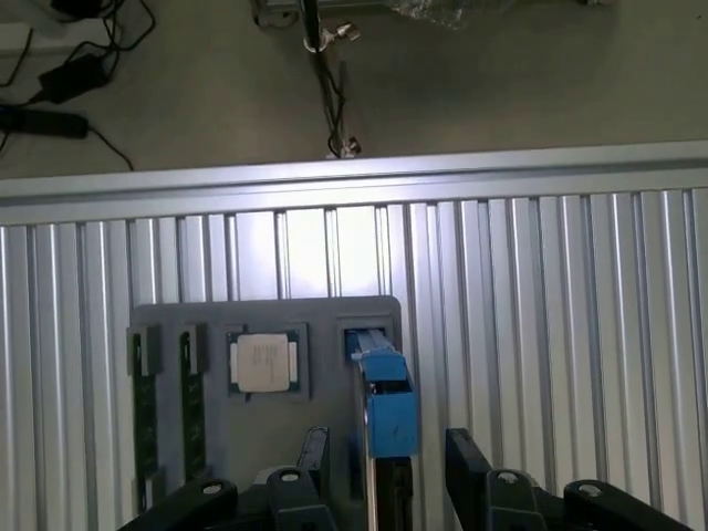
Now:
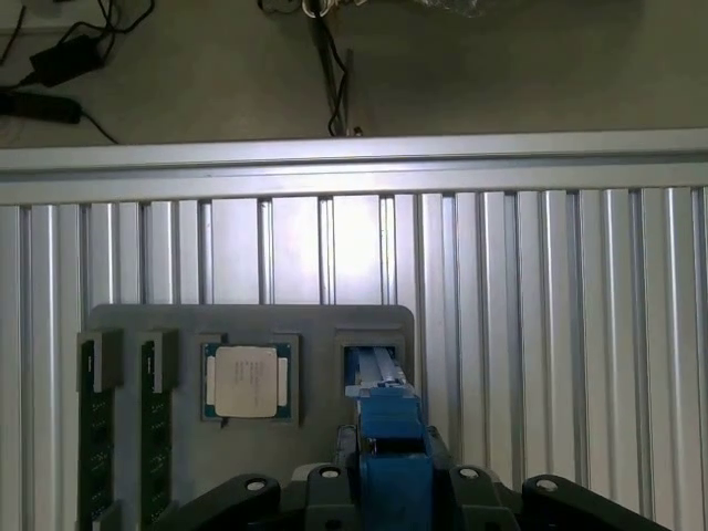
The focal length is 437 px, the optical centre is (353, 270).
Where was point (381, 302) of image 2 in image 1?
[378, 293]
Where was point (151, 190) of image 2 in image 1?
[184, 207]
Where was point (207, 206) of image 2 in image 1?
[232, 218]
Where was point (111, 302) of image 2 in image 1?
[153, 302]
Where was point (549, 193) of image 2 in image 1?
[515, 200]
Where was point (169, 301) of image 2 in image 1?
[203, 299]
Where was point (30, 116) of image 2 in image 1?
[39, 132]
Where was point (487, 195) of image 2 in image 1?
[464, 203]
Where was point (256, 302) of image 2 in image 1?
[274, 297]
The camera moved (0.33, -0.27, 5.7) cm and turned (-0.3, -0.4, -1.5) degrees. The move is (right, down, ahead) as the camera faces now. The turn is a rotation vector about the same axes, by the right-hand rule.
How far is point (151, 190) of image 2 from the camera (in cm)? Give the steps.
In image 1: (184, 207)
Lens distortion: small
With the camera's turn undone = (184, 207) rotated by (0.3, 0.4, 1.5) degrees = (189, 200)
Disparity in x = 189 − 151 = 38 px
Pixels from centre = 189 − 353 = -164 px
Depth = (focal length × move right − pixels from centre × move ahead) ÷ disparity = (437 × 0.33 − (-164) × 5.7) ÷ 38 = (144.21 − (-934.8)) ÷ 38 = 1079.01 ÷ 38 = 28.4 cm
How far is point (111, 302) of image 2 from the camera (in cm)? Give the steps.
In image 1: (153, 302)
Lens distortion: small
With the camera's turn undone = (153, 302) rotated by (0.3, 0.4, 1.5) degrees = (156, 294)
Disparity in x = 156 − 111 = 45 px
Pixels from centre = 156 − 353 = -197 px
Depth = (focal length × move right − pixels from centre × move ahead) ÷ disparity = (437 × 0.33 − (-197) × 5.7) ÷ 45 = (144.21 − (-1122.9)) ÷ 45 = 1267.11 ÷ 45 = 28.2 cm
